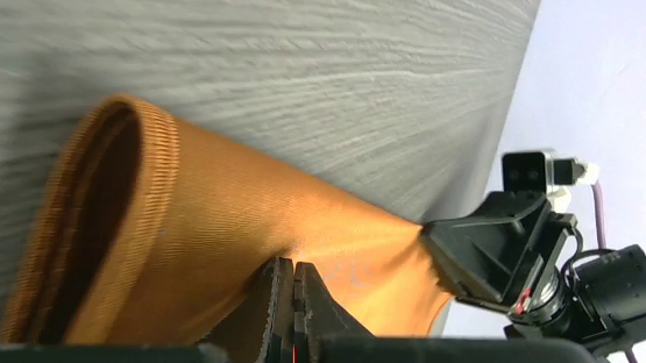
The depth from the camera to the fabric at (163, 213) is 89 millimetres.
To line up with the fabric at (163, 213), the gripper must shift left.
